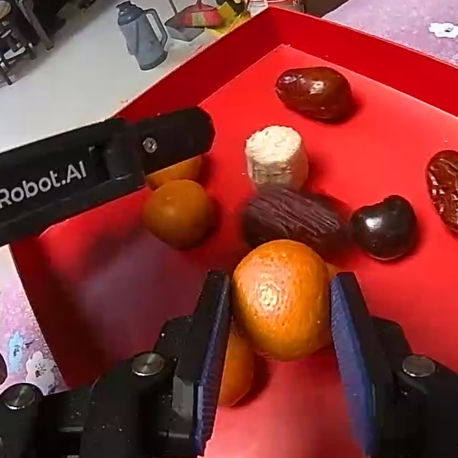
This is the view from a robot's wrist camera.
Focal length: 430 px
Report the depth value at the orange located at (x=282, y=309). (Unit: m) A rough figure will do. 0.11 m
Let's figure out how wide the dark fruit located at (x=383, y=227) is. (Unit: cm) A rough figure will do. 3 cm
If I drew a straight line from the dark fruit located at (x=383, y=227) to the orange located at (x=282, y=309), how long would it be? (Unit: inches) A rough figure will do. 3 in
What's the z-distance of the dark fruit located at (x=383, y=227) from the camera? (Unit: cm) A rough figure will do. 17 cm
